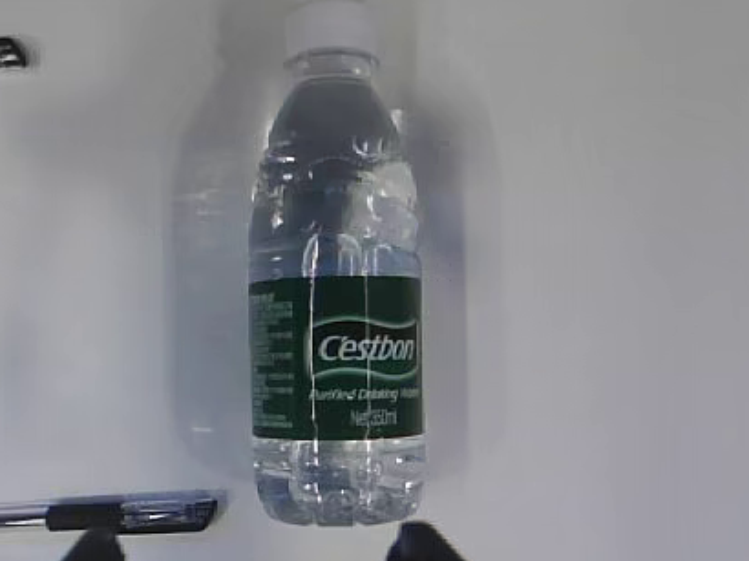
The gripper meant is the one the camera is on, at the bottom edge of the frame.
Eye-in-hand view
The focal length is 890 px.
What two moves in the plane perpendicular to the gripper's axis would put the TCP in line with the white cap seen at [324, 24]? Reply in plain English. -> In the gripper frame, pointing the fingers straight at the white cap seen at [324, 24] calls for a shift of 3.0 cm right and 5.2 cm up.
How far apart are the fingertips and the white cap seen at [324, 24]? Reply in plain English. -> The white cap seen at [324, 24] is located 23.0 cm from the end effector's fingertips.
